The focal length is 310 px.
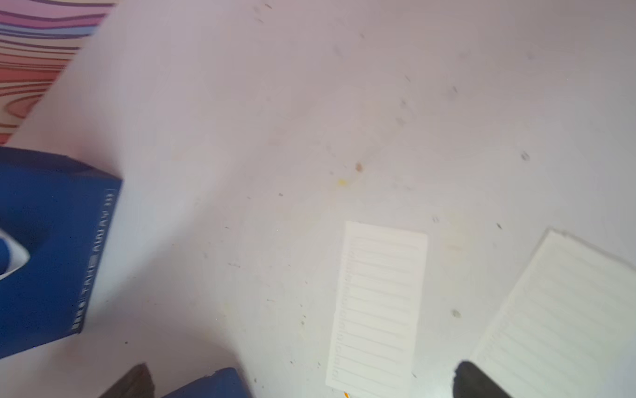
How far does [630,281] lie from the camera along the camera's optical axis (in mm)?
225

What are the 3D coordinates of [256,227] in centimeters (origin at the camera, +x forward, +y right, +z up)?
(32.9, -6.6, -2.8)

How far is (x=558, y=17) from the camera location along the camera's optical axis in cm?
25.3

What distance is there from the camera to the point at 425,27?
0.943 ft

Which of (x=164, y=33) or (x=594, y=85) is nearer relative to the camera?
(x=594, y=85)

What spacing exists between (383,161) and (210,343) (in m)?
0.255

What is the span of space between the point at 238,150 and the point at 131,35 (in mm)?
245

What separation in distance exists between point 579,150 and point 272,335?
0.972ft

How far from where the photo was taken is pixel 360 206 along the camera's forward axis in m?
0.293

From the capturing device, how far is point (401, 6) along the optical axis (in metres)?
0.297

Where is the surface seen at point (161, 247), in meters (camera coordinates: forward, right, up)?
(0.371, -0.189, -0.055)

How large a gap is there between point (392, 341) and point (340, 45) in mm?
264

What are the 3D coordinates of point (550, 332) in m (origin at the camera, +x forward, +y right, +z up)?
(0.237, 0.170, -0.092)

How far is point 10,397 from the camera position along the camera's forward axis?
44.4cm

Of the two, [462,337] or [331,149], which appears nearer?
[462,337]

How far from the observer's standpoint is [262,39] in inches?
13.70

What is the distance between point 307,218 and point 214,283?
12.8 cm

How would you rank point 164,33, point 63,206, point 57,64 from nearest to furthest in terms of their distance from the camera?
point 63,206, point 164,33, point 57,64

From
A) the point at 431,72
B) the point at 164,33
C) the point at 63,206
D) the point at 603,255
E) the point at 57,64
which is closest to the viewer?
the point at 603,255

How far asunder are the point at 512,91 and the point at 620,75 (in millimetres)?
67

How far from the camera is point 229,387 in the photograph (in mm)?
300

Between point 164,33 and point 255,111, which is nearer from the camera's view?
point 255,111

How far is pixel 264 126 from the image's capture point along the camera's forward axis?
337 mm
